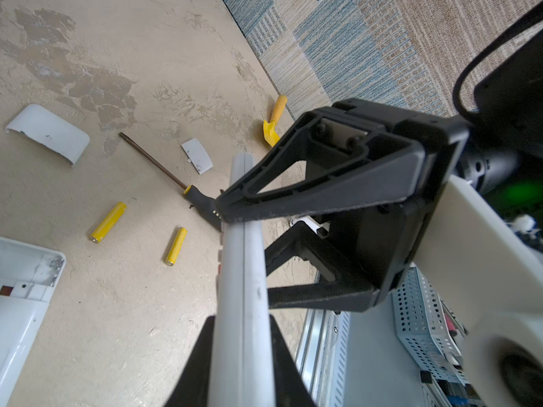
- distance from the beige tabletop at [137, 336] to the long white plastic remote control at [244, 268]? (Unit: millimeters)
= 196
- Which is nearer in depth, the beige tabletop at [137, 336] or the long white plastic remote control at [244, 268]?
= long white plastic remote control
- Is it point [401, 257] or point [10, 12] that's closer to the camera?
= point [401, 257]
